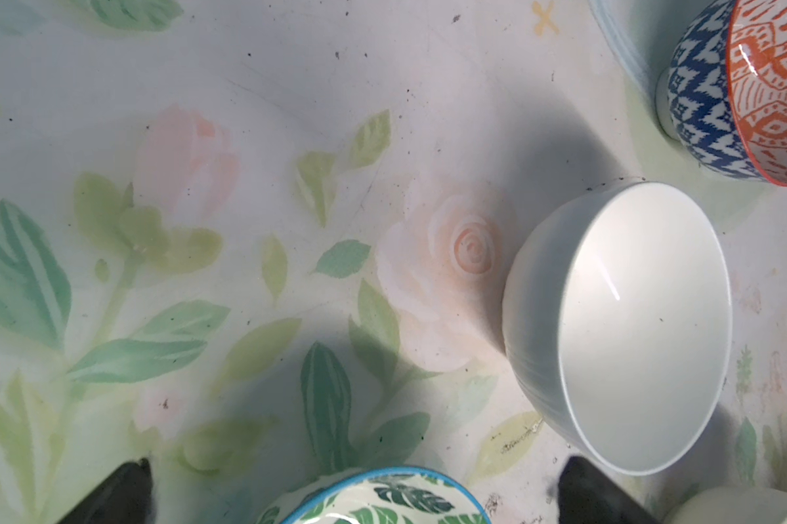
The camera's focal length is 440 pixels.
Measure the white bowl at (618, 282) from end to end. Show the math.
Physical size ≈ 11.8 cm
Edges: (595, 192), (645, 474)
Size in pixels = √((645 - 595)² + (474 - 192)²) = 286 px
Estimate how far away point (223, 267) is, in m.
0.180
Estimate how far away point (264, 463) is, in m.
0.187
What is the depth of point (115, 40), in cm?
16.4
